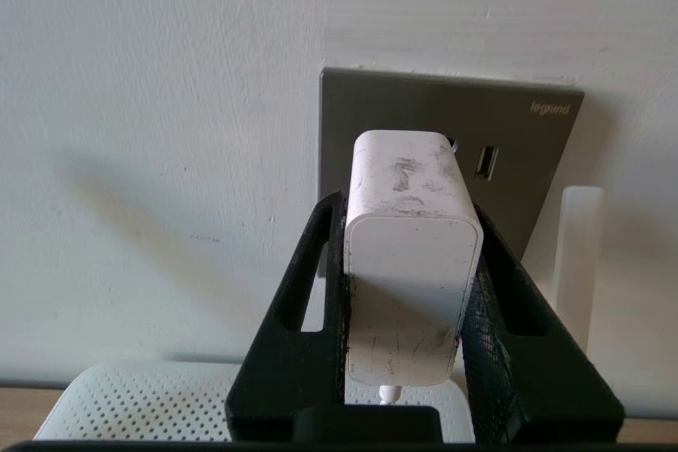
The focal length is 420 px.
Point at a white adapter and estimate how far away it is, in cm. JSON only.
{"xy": [409, 258], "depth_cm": 9.6}
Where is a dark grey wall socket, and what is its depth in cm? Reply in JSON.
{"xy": [516, 142], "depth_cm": 15.2}
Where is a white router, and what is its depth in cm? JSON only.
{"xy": [142, 401], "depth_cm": 20.8}
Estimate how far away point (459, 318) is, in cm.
10.6
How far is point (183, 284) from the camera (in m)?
0.206
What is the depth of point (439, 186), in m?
0.101
